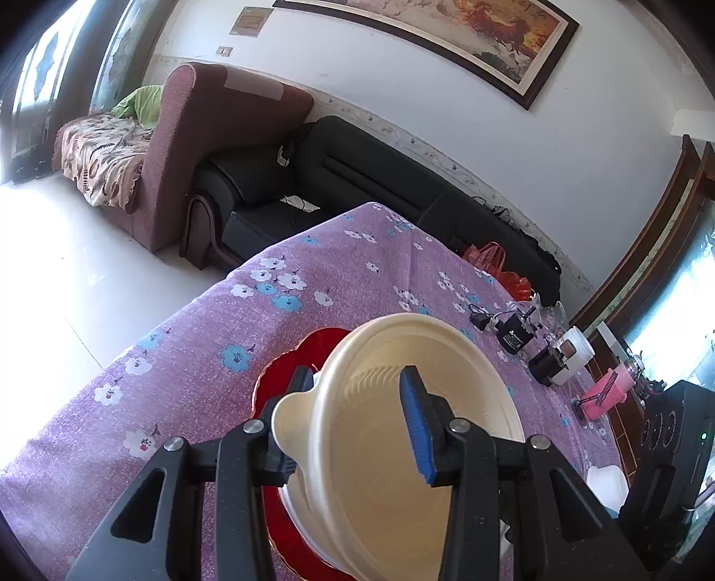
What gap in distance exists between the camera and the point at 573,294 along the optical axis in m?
1.55

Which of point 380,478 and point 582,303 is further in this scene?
point 582,303

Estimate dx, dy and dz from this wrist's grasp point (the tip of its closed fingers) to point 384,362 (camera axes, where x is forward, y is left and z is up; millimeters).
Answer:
(-2, -13, 6)

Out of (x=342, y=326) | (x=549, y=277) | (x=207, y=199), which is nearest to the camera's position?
(x=342, y=326)

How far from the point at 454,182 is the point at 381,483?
5.609ft

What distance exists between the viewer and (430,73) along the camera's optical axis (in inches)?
46.38

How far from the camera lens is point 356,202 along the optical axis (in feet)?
4.45

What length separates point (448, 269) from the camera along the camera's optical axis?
0.56 metres

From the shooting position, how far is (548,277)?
1.35 metres

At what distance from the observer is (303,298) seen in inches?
9.84

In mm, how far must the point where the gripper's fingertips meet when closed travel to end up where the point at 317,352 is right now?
52

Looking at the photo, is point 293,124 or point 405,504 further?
point 293,124

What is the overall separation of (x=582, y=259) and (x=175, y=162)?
242.2cm

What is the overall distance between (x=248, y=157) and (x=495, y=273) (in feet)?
4.11

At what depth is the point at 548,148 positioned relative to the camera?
46.78 inches

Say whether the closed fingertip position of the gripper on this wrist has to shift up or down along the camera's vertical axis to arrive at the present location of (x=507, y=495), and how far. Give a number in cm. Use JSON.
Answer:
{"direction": "down", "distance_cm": 2.5}

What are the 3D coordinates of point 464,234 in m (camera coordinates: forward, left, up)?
(1.360, -0.571, 0.355)

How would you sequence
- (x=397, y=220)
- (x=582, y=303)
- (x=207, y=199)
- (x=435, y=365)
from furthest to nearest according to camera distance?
(x=582, y=303) > (x=207, y=199) > (x=397, y=220) > (x=435, y=365)

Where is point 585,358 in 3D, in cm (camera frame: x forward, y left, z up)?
(40.6, -46.3, -11.5)

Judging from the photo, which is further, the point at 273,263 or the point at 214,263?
the point at 214,263

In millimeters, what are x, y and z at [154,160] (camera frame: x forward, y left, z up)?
(794, 840, 583)

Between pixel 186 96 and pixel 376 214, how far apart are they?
2.832ft

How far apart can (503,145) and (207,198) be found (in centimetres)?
163.8

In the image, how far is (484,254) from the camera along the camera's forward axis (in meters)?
1.10

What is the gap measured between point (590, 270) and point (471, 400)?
6.925 feet

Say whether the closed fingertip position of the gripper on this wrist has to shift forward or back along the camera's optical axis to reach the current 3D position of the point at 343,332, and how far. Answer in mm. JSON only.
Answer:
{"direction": "forward", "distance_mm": 68}

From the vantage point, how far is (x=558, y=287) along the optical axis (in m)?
1.38
